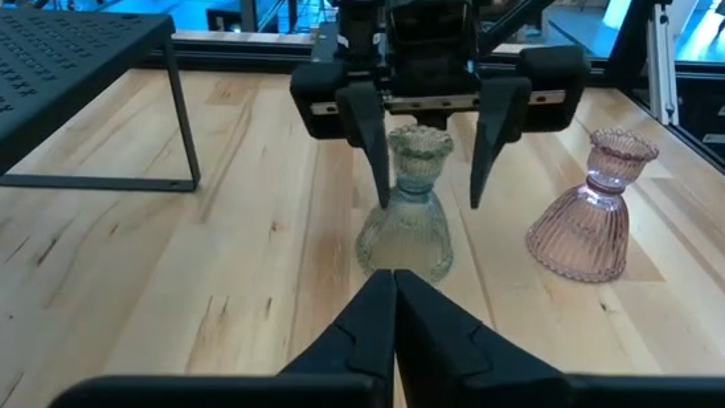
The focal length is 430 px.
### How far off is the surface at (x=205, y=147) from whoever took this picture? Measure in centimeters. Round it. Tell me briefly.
Maybe 44 cm.

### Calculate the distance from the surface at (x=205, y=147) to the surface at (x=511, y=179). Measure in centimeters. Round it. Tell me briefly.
approx 31 cm

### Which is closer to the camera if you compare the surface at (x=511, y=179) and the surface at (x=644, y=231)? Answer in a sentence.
That would be the surface at (x=644, y=231).

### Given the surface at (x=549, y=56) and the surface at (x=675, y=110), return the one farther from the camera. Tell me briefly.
Probably the surface at (x=675, y=110).

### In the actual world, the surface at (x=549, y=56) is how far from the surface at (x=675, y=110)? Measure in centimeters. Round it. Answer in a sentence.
It comes to 38 cm.

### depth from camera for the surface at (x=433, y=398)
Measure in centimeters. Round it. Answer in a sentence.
I'd say 7 cm.

